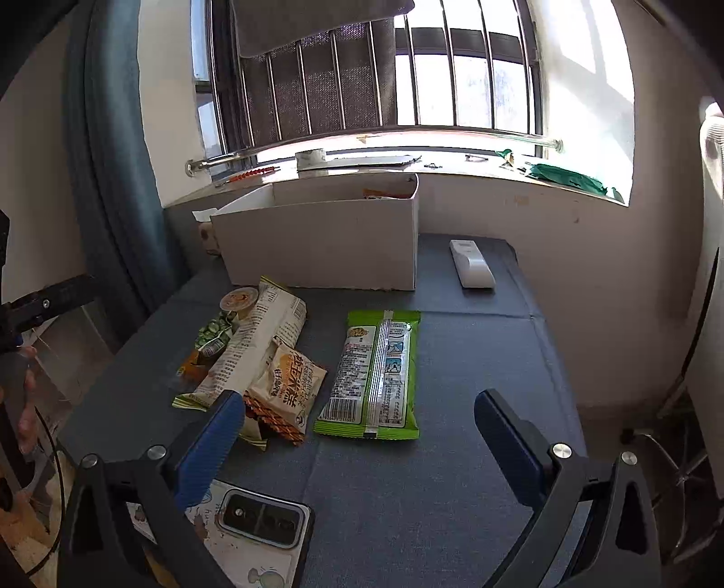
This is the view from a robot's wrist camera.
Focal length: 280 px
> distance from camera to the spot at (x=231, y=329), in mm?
Approximately 253 mm
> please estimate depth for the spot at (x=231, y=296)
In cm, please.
Approximately 30 cm
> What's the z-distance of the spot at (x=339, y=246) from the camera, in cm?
Approximately 33 cm
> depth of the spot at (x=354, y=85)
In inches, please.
Approximately 28 in
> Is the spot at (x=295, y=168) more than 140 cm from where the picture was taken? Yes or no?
No
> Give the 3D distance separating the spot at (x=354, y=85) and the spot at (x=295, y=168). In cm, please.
Approximately 38 cm
